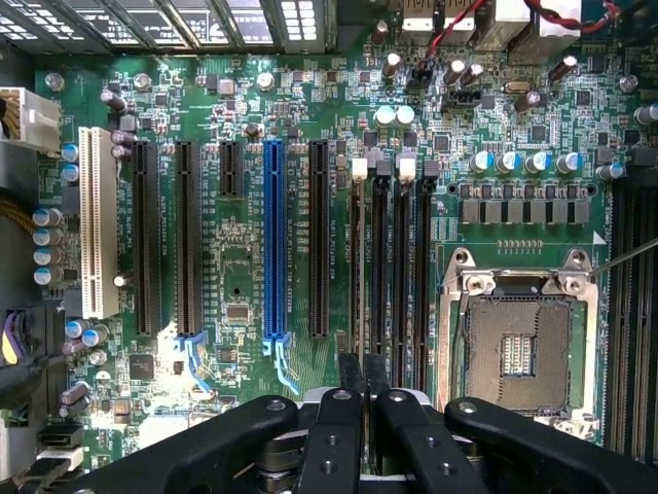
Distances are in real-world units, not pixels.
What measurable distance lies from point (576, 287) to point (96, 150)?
8.89 inches

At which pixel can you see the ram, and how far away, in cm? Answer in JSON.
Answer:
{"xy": [357, 269], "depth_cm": 19.1}

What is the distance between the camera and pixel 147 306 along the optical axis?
185 millimetres

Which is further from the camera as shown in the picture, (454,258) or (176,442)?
(454,258)

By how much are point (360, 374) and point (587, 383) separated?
13.0 cm

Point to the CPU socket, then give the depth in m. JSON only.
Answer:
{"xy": [519, 350], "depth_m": 0.192}

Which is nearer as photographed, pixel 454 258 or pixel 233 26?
pixel 233 26

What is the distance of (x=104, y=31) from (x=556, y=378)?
0.891 feet

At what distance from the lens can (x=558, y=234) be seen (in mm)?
191

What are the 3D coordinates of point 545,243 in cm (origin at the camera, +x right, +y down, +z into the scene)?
(10.3, -0.4, 19.1)

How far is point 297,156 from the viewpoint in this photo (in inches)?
7.46

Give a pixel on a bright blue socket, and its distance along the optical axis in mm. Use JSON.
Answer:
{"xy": [273, 247], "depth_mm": 188}

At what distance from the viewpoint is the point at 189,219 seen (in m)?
0.19

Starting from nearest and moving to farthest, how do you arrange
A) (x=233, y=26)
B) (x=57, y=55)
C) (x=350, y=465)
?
1. (x=350, y=465)
2. (x=233, y=26)
3. (x=57, y=55)

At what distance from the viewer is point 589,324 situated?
0.630ft

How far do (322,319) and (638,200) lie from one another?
0.518 feet

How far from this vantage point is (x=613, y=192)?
0.19 m

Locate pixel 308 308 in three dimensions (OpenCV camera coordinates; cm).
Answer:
(-0.9, 2.7, 19.3)

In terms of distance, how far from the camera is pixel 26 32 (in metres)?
0.17

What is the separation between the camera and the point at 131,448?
19.7cm
